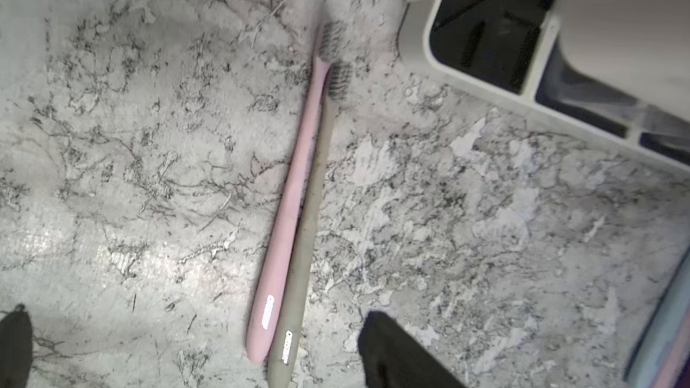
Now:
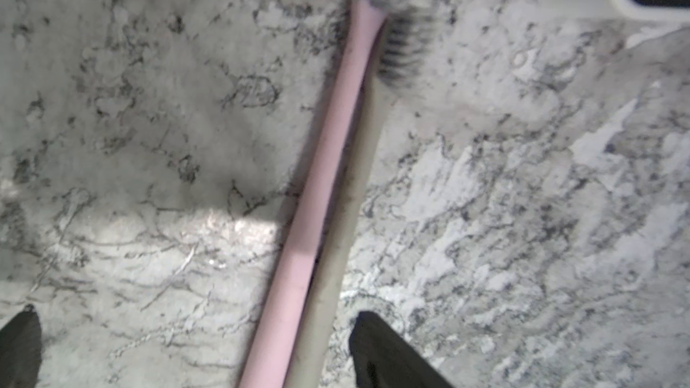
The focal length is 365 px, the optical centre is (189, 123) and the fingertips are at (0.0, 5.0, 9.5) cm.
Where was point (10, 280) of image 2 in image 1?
[130, 203]
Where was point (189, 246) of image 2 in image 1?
[228, 191]
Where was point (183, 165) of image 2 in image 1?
[227, 141]
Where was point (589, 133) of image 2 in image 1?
[460, 137]
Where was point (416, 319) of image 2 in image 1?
[369, 257]
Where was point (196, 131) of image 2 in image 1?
[235, 122]
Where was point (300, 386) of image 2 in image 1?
[293, 291]
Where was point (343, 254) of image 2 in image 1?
[317, 201]
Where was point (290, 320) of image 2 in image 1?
[286, 243]
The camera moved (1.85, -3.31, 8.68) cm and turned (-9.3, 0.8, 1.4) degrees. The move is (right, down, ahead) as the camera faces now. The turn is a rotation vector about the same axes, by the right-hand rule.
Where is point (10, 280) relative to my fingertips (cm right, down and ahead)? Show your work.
Same point in image 1: (130, 203)
Lens distortion: small
With the camera's turn undone = (130, 203) rotated by (9.3, -0.8, -1.4) degrees = (127, 144)
Parallax in y = 144 - 280 = -136 px
Pixels from centre = 144 - 123 = 21 px
Depth = (focal length × move down - pixels from centre × move ahead) / parallax = (365 × (-3.31) - 21 × 8.68) / (-136) = (-1208.15 - 182.28) / (-136) = -1390.43 / (-136) = 10.2 cm
Right of the camera ≈ -5.0 cm
Down from the camera ≈ 4.1 cm
From the fingertips = (right, down, depth) - fingertips = (-5.0, 4.1, 10.2) - (0.0, 5.0, 9.5) = (-5.0, -0.9, 0.7) cm
Would closing now pinch that exact spot? no
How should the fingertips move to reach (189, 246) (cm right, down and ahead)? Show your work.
Same point in image 1: (228, 191)
Lens distortion: small
With the camera's turn undone = (228, 191) rotated by (9.3, -0.8, -1.4) degrees = (223, 130)
Parallax in y = 130 - 246 = -116 px
Pixels from centre = 130 - 123 = 7 px
Depth = (focal length × move down - pixels from centre × move ahead) / parallax = (365 × (-3.31) - 7 × 8.68) / (-116) = (-1208.15 - 60.76) / (-116) = -1268.91 / (-116) = 10.9 cm
Right of the camera ≈ 0.0 cm
Down from the camera ≈ 3.5 cm
From the fingertips = (right, down, depth) - fingertips = (0.0, 3.5, 10.9) - (0.0, 5.0, 9.5) = (0.0, -1.5, 1.4) cm
Would closing now pinch that exact spot? no
